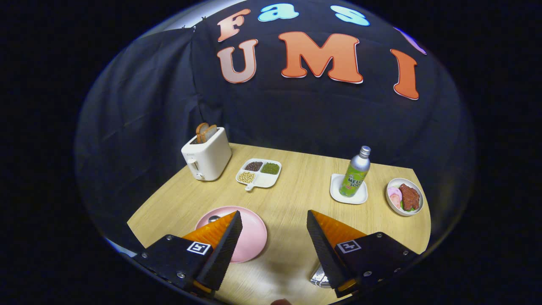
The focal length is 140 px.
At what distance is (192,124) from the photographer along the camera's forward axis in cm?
83.2

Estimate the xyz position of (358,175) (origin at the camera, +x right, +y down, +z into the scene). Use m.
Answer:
(0.229, 0.054, 0.332)

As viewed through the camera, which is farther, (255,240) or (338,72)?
(338,72)

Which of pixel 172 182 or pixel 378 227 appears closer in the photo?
pixel 378 227

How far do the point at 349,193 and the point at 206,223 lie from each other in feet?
1.46

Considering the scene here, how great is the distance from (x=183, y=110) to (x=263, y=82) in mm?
599

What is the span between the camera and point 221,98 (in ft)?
2.49

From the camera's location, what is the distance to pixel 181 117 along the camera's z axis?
2.486ft

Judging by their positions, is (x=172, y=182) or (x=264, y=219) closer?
(x=264, y=219)

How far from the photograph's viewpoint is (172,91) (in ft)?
2.08

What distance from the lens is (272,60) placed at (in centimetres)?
48.8

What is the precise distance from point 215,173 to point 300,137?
459 millimetres

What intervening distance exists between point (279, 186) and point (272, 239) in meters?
0.22

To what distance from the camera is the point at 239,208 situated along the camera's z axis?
1.189ft

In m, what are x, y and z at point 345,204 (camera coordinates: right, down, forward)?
(0.226, 0.169, 0.380)

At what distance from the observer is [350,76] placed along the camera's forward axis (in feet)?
1.29

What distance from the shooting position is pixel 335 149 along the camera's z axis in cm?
65.3
